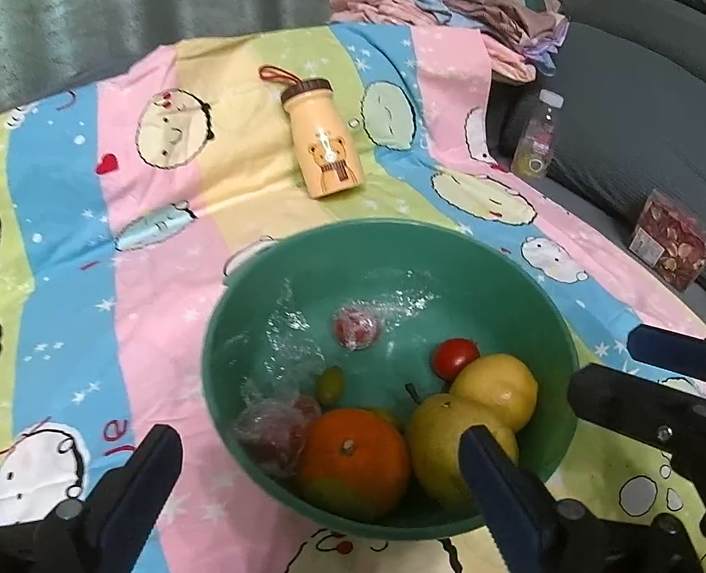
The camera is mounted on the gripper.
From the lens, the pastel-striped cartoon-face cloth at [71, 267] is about 36.1 centimeters away.
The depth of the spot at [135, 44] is 60.6 centimeters.
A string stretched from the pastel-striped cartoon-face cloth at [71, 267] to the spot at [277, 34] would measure 40.4 centimeters.
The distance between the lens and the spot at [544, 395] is 20.3 centimeters.
